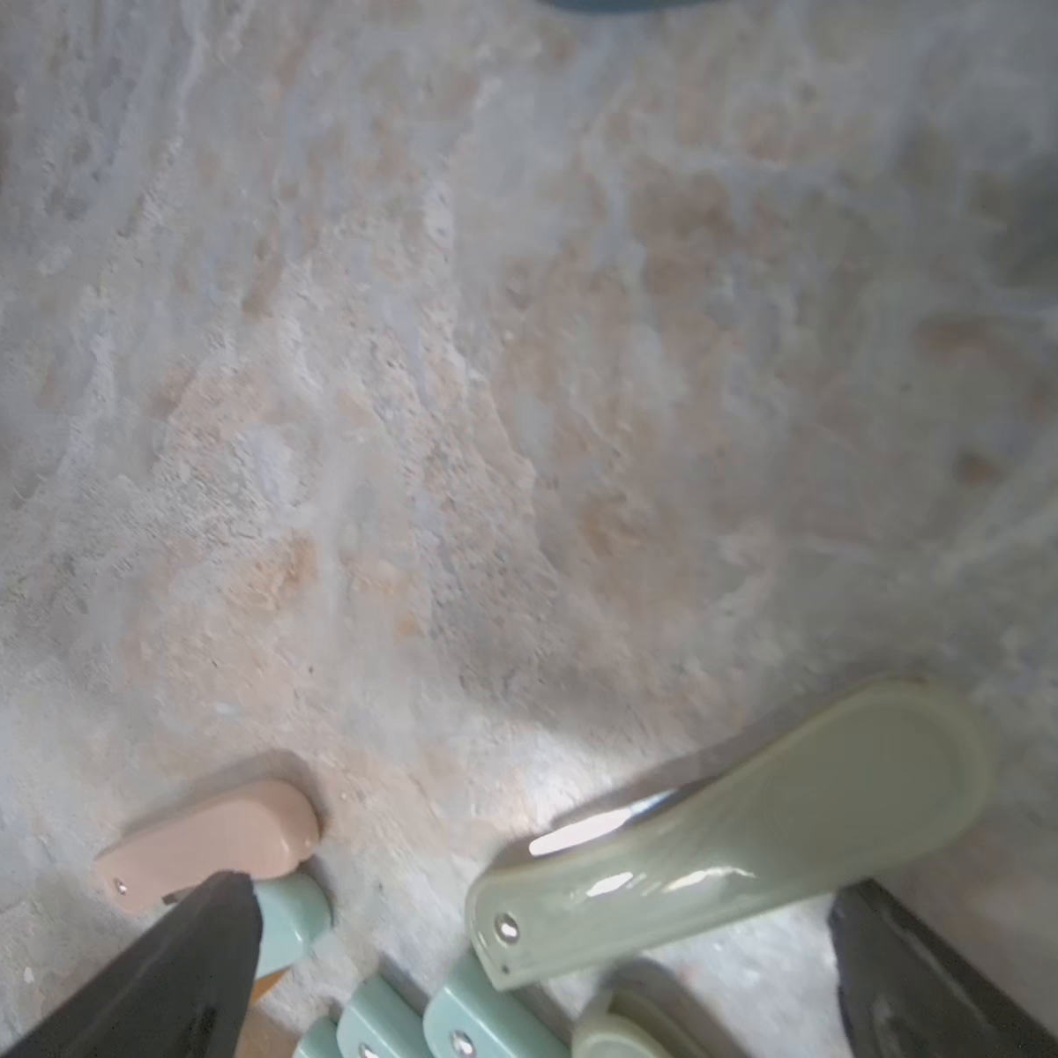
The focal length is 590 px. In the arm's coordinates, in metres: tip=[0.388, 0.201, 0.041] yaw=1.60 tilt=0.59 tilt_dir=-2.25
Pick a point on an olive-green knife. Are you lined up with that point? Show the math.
Olive-green knife: pixel (865, 787)
Spot straight below the gripper: (591, 830)
Gap right in the picture ≈ 0.046 m
Gap up in the picture ≈ 0.018 m
Picture right, in the arm's axes = (cos(yaw), sin(yaw)) = (cos(1.60), sin(1.60)) = (-0.029, 1.000)
Picture up, in the arm's axes = (-sin(yaw), cos(yaw)) = (-1.000, -0.029)
Move = gap right * picture right + gap up * picture up = 0.046 * (-0.029, 1.000) + 0.018 * (-1.000, -0.029) = (-0.019, 0.045) m
Target = tip + move = (0.388, 0.201) + (-0.019, 0.045) = (0.369, 0.246) m
Length of the move = sqrt((-0.019)^2 + 0.045^2) = 0.049 m
Lined up (within 0.02 m)? 0.049 >= 0.02, so no
